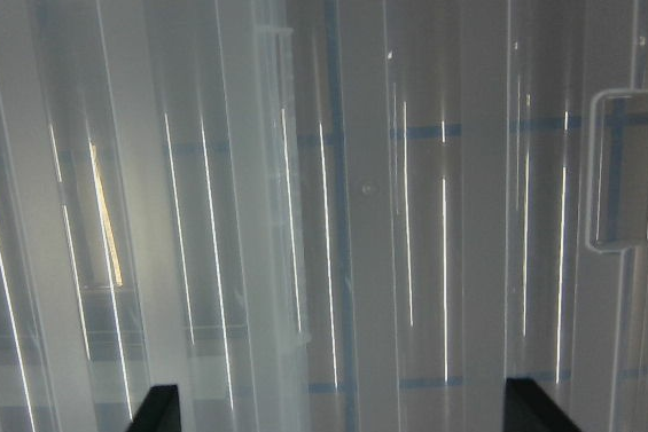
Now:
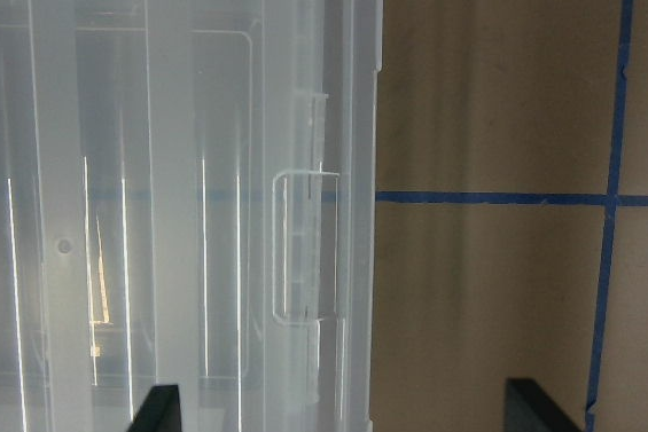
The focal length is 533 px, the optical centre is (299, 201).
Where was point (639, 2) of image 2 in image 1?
out of view
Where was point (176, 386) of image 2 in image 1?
on the gripper
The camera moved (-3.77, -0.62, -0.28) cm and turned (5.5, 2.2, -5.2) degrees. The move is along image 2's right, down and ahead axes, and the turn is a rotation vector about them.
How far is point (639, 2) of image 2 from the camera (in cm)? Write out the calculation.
Same point in image 1: out of view, so can't triangulate
Estimated depth ≈ 45.7 cm
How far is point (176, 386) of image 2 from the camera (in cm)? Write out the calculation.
Same point in image 1: it moves with the camera, so can't triangulate
Estimated depth ≈ 15.0 cm
